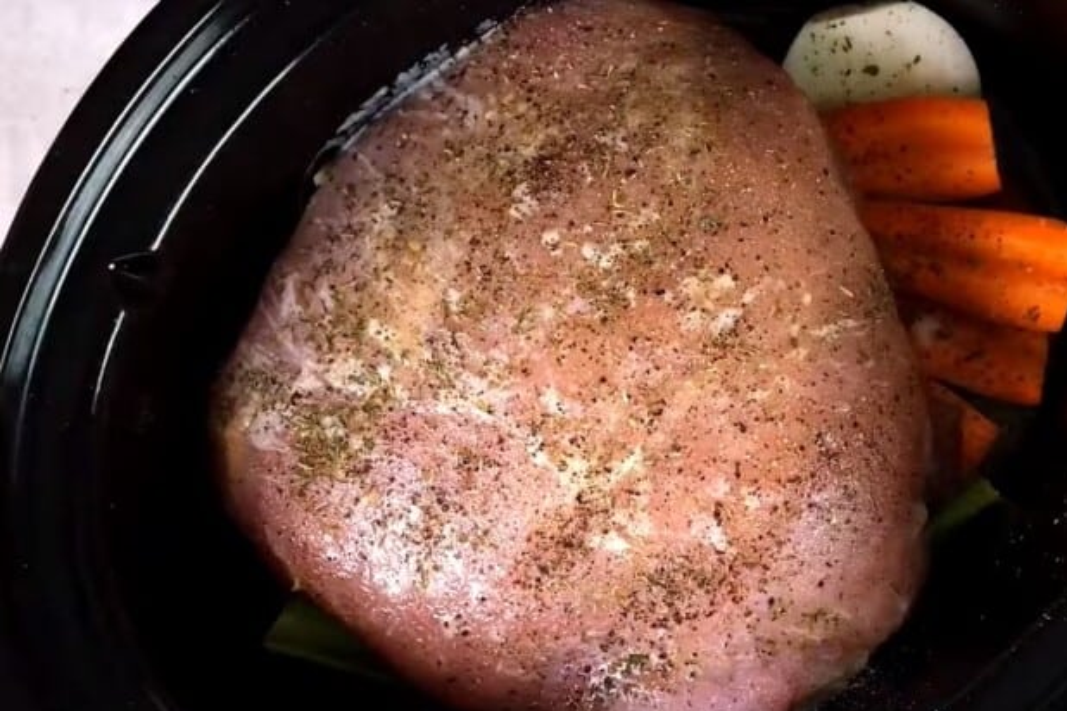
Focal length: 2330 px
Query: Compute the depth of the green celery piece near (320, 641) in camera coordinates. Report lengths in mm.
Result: 584 millimetres
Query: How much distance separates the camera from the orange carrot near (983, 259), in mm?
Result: 596 millimetres
